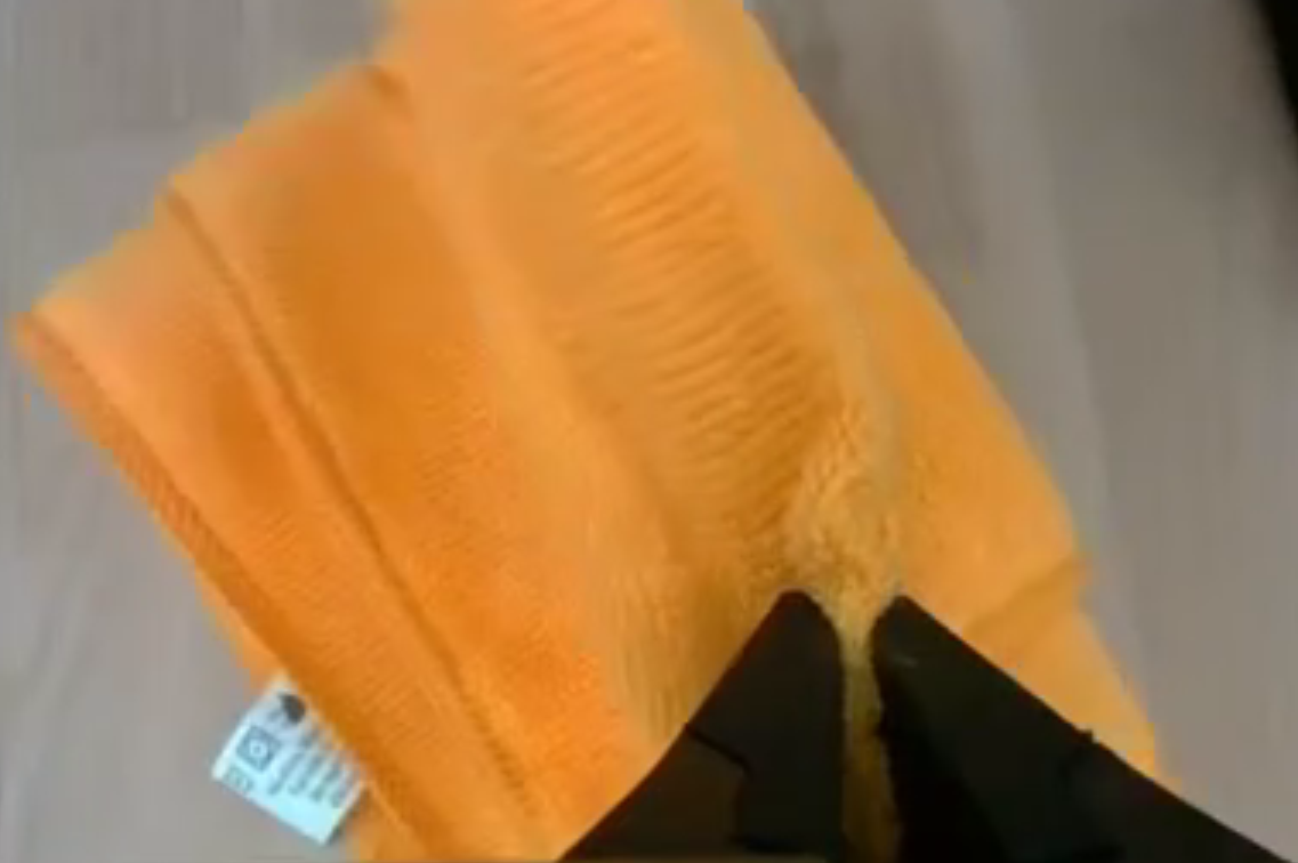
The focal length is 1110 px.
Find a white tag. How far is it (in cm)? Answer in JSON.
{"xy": [282, 755], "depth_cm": 17.1}
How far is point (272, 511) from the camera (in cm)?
16.8
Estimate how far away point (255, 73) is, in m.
0.199
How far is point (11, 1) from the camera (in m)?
0.201
